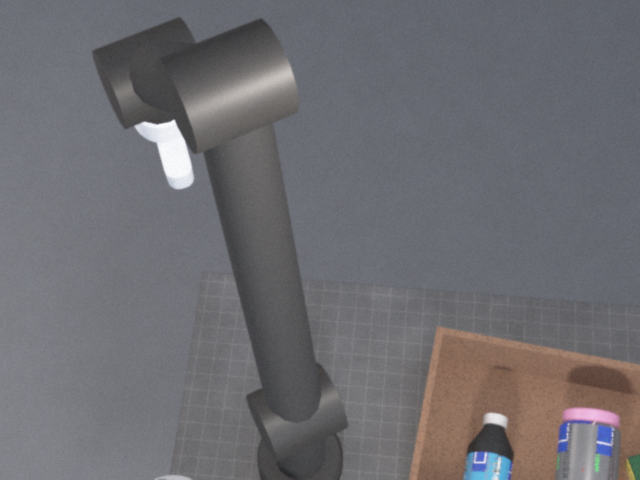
[INFO] more distant of the spot at (542, 60) / the jar at (588, 445): The spot at (542, 60)
[INFO] camera range to the bottle at (490, 451): 5 feet
[INFO] direct distance the spot at (542, 60)–the jar at (588, 445): 4 feet
[INFO] the spot at (513, 437) depth estimate: 5 feet
[INFO] the spot at (260, 474) or the spot at (569, 201) farther away: The spot at (569, 201)
